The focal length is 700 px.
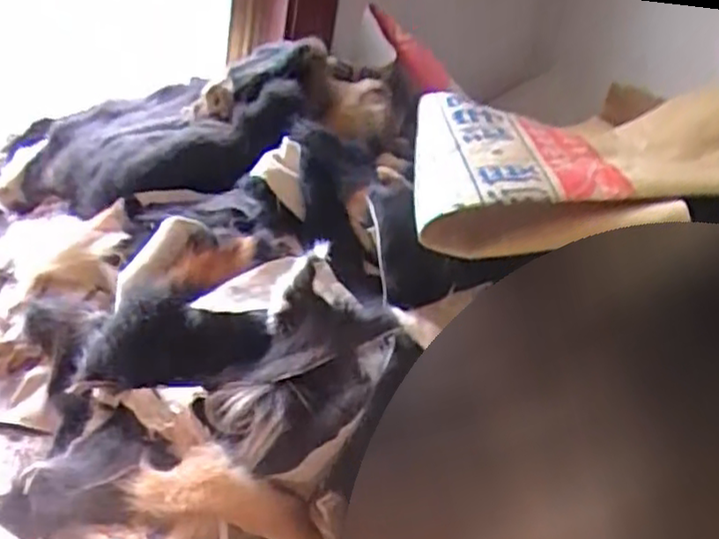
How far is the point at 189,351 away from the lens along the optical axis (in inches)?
22.24

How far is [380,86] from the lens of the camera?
0.881 metres

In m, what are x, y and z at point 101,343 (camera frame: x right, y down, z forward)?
(-0.210, 0.060, 0.566)

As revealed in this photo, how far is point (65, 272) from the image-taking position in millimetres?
702

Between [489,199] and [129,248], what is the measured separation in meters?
0.366

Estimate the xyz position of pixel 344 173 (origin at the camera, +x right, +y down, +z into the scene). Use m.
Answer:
(-0.014, -0.089, 0.639)

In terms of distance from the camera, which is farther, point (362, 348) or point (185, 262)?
point (185, 262)

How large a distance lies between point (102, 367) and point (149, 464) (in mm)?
92

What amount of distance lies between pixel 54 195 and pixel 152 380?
0.418 meters

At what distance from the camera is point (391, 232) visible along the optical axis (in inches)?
24.54

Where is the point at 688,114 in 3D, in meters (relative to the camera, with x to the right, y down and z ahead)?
(0.309, -0.145, 0.655)

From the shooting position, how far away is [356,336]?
529 millimetres

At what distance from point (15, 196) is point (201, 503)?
25.02 inches

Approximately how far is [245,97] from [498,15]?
0.360 meters

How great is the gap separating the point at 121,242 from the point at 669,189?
516mm

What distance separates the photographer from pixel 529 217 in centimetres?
59.4

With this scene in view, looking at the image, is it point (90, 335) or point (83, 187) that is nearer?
point (90, 335)

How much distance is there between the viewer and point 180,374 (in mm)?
562

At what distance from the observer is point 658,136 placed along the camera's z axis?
25.79 inches

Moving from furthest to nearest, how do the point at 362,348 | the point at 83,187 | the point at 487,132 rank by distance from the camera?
the point at 83,187
the point at 487,132
the point at 362,348

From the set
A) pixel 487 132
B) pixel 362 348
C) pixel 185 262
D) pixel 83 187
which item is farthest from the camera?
pixel 83 187

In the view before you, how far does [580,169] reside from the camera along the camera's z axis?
24.13 inches

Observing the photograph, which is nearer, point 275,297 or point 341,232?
point 275,297
